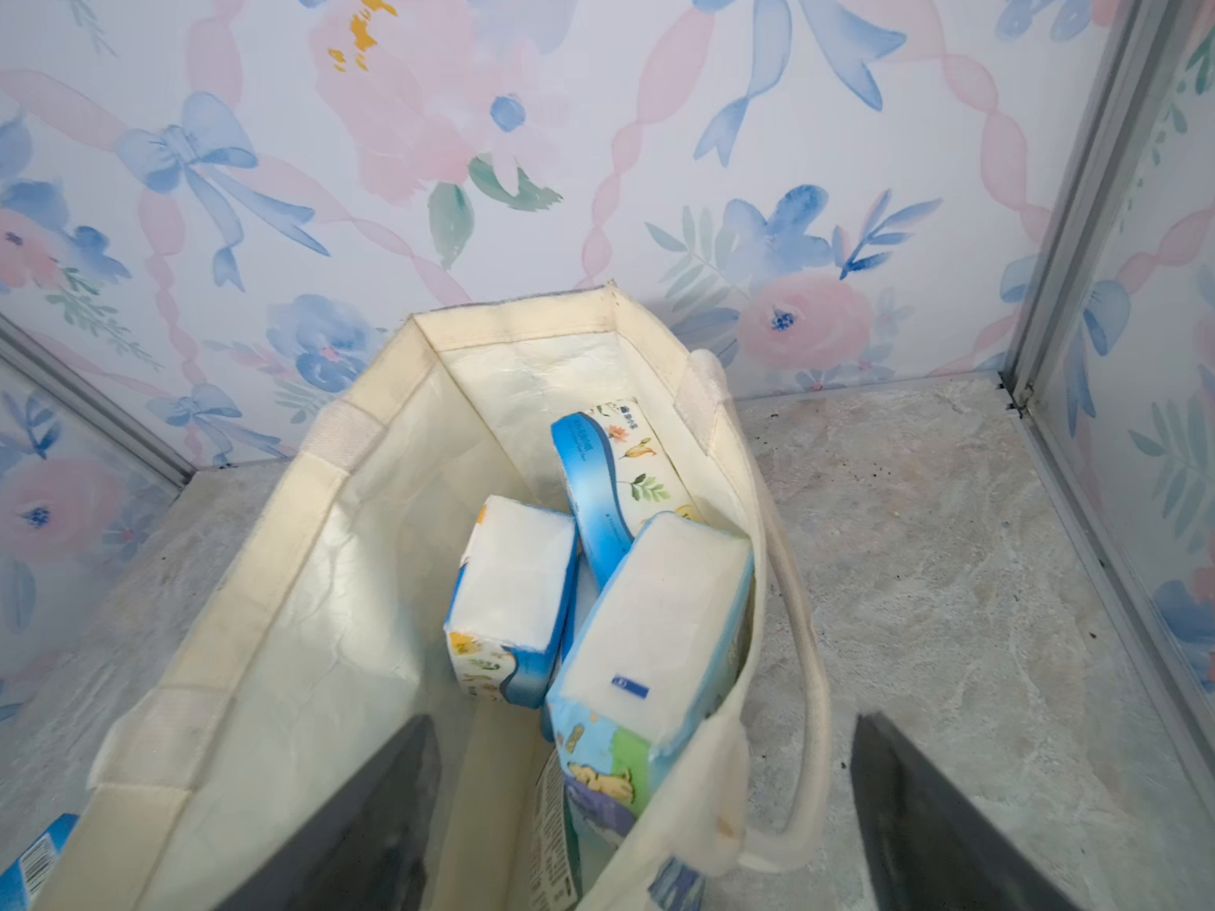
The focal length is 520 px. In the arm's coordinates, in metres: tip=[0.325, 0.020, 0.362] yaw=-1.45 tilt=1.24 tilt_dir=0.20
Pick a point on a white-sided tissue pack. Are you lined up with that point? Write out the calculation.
White-sided tissue pack: pixel (514, 584)
Spot straight below the gripper: (722, 843)
Offset right in the image ≈ -0.128 m
Offset up in the image ≈ 0.139 m
Image right, in the arm's axes = (cos(yaw), sin(yaw)) = (cos(-1.45), sin(-1.45)) = (0.121, -0.993)
Image up, in the arm's axes = (-sin(yaw), cos(yaw)) = (0.993, 0.121)
Move = offset right × image right + offset up × image up = -0.128 × (0.121, -0.993) + 0.139 × (0.993, 0.121) = (0.123, 0.144) m
New position = tip + move = (0.325, 0.020) + (0.123, 0.144) = (0.448, 0.164) m
Distance to move = √(0.123² + 0.144²) = 0.189 m
Lined up (within 0.02 m)? 0.189 ≥ 0.02, so no
